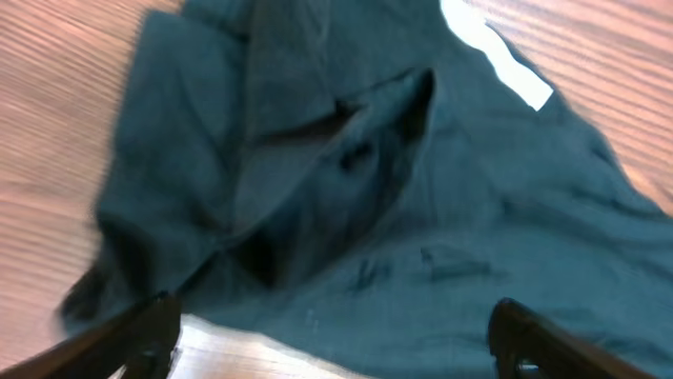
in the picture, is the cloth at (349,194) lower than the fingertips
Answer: No.
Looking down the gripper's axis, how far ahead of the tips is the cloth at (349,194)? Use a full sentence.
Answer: Counting only the direction the gripper points, the cloth at (349,194) is ahead of the jaw tips by 4.9 inches.
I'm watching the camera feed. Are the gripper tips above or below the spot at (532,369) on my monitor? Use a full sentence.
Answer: The gripper tips appear above the spot at (532,369) in the photo.
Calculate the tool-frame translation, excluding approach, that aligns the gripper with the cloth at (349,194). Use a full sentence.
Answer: It's 0.3 inches right and 1.0 inches down in the gripper's frame.
